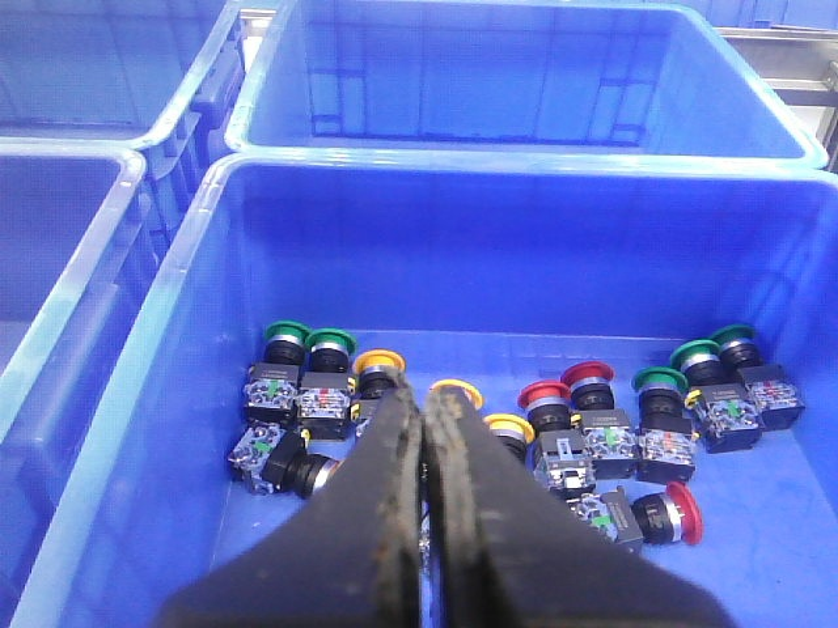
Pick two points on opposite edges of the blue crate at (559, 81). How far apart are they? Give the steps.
Physical span: about 42.3 cm
Edges: (249, 73), (769, 88)
Span in the image = sqrt((769 - 249)^2 + (88 - 73)^2) = 520 px
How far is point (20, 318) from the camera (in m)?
0.500
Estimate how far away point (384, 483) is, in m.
0.080
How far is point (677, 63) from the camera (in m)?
0.670
